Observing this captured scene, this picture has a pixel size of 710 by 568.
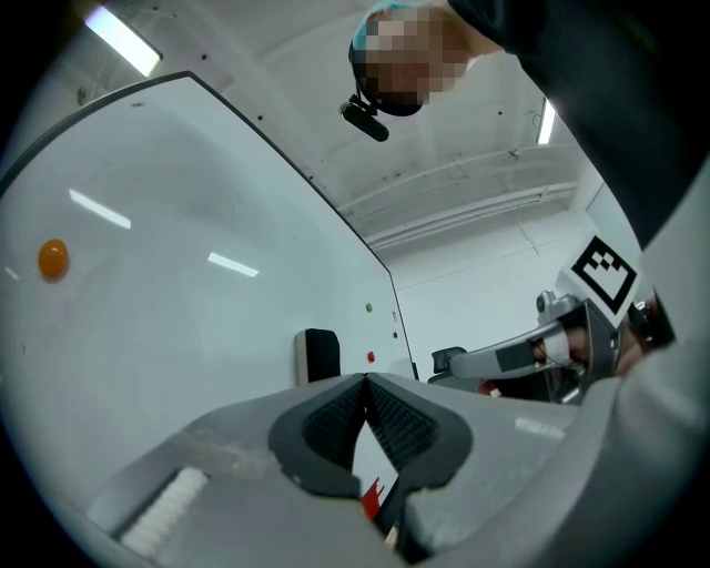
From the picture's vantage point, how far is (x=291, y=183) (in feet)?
1.25

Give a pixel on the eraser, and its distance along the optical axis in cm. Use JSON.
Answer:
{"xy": [321, 356], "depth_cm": 23.6}

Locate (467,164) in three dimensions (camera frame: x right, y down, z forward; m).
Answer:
(1.732, -1.915, 2.022)

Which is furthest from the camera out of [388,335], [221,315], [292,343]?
[388,335]

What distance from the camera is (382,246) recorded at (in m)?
2.50

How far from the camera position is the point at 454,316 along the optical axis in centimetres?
196.3

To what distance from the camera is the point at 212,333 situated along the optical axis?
0.14 metres

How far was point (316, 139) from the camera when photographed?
180.7 cm

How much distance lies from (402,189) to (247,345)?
287.5cm

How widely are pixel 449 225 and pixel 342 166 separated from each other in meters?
1.83

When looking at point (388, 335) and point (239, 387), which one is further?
point (388, 335)

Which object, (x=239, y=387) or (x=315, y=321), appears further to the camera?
(x=315, y=321)

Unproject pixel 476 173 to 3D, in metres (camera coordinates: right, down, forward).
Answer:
(1.929, -1.827, 2.084)

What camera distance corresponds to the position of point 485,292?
1.89m

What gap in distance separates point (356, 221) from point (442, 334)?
2.27 metres

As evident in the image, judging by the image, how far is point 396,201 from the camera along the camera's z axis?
2570mm

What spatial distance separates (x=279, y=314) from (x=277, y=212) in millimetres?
209

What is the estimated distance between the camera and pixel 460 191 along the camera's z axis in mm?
2277
